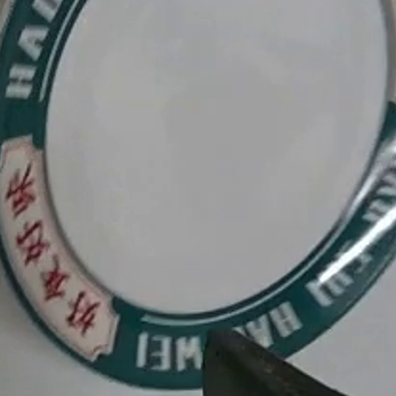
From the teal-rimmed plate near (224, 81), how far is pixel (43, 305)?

0.094 m.

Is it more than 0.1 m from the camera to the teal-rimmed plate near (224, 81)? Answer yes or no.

Yes.

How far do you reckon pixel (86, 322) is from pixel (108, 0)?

0.095 m.

